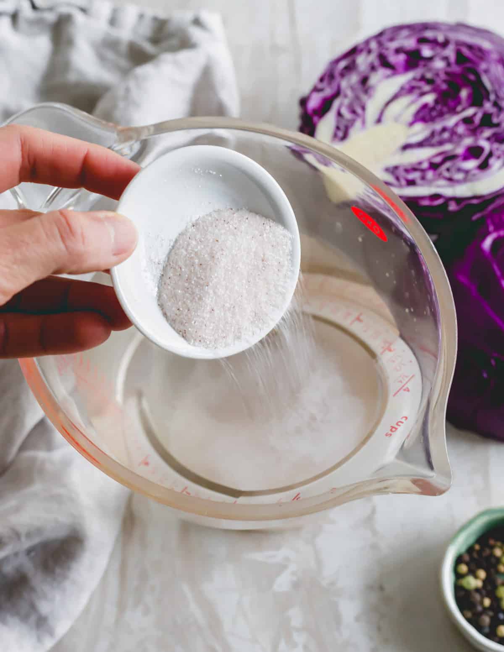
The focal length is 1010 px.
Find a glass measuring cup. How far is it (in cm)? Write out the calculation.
Pixel: (334, 394)
Edge pixels: (28, 380), (455, 332)
Size in the image = sqrt((455 - 28)^2 + (380 - 332)^2) = 430 px
Physical size: about 14.8 cm
Depth = focal length * physical size / size in the image = 1010 * 14.8 / 430 = 34.8 cm
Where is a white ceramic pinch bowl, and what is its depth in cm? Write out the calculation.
Pixel: (177, 209)
Edge pixels: (142, 332), (230, 150)
Size in the image = sqrt((230 - 142)^2 + (332 - 150)^2) = 202 px
Physical size: about 6.2 cm
Depth = focal length * physical size / size in the image = 1010 * 6.2 / 202 = 31.0 cm
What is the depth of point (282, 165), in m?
0.35
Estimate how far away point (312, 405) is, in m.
0.35
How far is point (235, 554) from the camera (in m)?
0.36
